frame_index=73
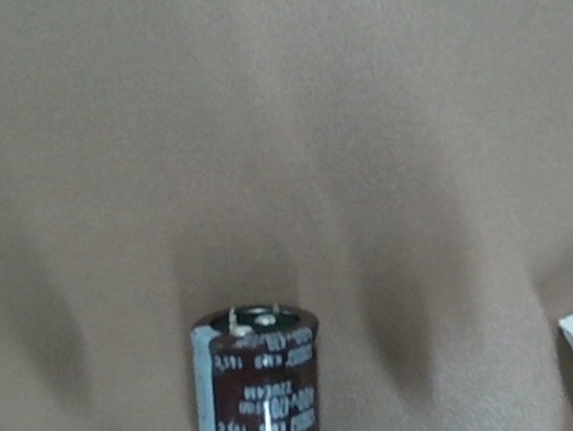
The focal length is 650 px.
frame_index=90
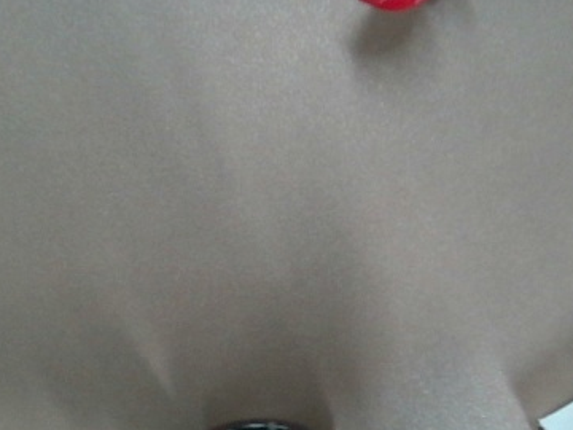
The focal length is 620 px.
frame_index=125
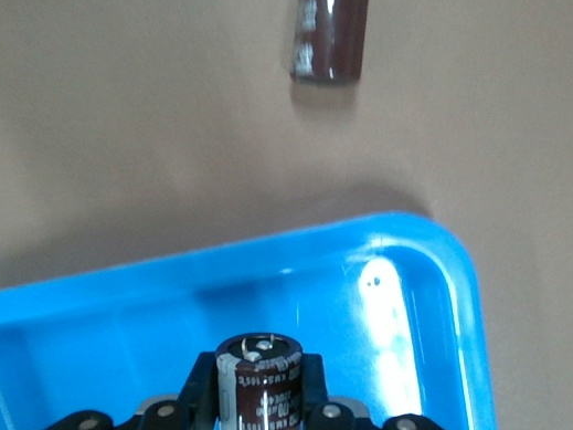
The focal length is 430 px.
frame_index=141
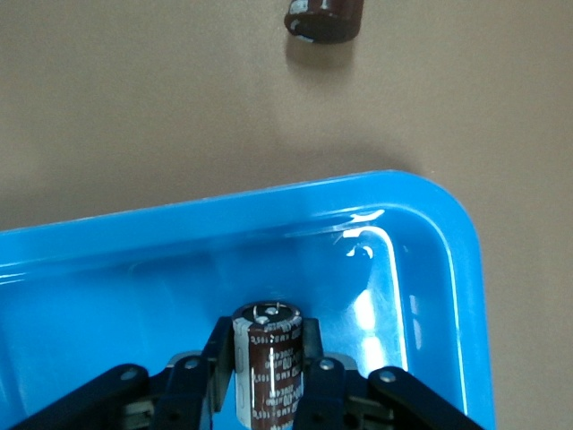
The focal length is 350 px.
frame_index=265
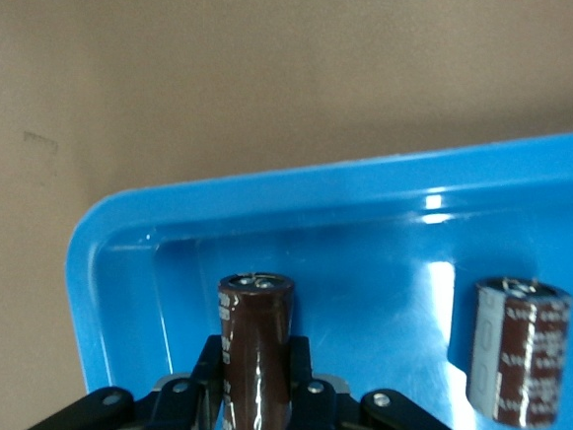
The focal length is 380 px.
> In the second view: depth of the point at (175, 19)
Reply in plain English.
Its depth is about 0.155 m.
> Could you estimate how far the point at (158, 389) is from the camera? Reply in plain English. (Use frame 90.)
0.160 m from the camera.
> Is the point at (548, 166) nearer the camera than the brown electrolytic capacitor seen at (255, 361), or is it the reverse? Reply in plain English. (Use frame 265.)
It's the point at (548, 166).
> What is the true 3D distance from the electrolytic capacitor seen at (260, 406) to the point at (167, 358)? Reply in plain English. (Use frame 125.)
Roughly 0.094 m in a straight line.
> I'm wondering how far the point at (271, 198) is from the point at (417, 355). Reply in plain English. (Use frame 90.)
Best guess: 0.056 m.
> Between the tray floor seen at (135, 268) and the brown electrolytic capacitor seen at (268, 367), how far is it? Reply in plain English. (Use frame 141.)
~0.077 m
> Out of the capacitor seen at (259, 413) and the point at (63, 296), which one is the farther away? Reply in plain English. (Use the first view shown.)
The farther one is the point at (63, 296).
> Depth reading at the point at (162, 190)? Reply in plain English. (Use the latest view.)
Depth: 0.141 m.
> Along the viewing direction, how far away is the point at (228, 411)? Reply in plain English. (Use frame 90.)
0.160 m, roughly.
